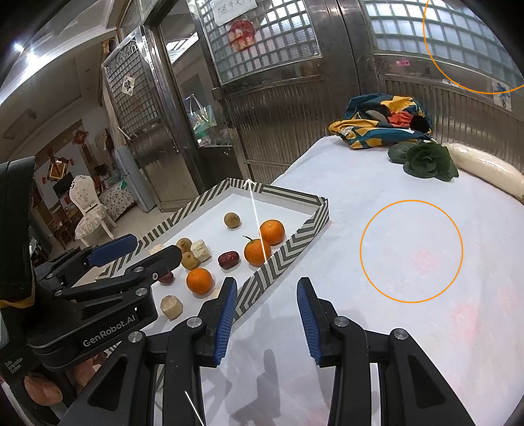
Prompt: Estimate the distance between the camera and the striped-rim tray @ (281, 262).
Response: Approximately 22.0 cm.

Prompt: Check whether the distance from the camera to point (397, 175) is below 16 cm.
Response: Nope

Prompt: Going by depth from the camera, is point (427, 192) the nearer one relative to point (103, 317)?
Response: Nope

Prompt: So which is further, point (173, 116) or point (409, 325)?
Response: Point (173, 116) is deeper.

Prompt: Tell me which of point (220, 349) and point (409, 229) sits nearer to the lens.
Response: Closer: point (220, 349)

